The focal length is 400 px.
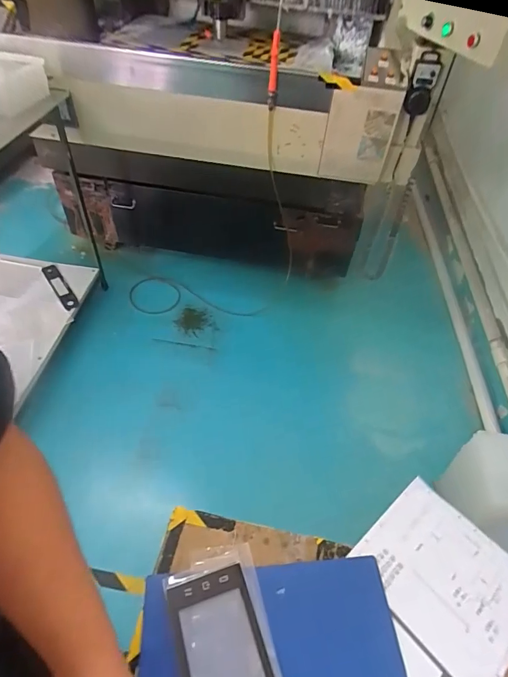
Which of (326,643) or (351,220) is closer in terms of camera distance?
(326,643)

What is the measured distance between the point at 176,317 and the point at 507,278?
131.7 cm

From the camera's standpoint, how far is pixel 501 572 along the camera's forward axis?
0.551 m

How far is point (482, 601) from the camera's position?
0.524 metres

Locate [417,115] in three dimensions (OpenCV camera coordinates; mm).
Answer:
(505, -689, 1219)

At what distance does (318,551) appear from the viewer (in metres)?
0.559

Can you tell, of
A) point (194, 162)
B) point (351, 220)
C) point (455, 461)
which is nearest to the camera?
point (455, 461)

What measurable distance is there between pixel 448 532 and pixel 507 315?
123.1 cm

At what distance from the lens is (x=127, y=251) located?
189.6 centimetres

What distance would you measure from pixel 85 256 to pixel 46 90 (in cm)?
78.4

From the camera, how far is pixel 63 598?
0.330m

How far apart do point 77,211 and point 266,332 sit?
3.253 ft

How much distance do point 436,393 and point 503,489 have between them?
500mm

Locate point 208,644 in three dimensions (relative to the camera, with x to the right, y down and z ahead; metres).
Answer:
(-0.055, 0.367, 0.474)

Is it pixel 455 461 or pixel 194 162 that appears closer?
pixel 455 461

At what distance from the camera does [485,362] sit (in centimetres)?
164.2

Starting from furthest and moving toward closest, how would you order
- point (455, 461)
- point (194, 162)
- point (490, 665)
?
point (194, 162) > point (455, 461) > point (490, 665)

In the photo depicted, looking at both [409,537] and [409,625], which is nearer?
[409,625]

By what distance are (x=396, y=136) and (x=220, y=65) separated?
59.6 centimetres

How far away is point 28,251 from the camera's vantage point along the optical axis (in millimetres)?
1908

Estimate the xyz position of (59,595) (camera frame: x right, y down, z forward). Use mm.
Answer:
(-162, 214, 329)

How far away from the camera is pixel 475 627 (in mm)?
502

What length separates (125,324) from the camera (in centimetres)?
166.4
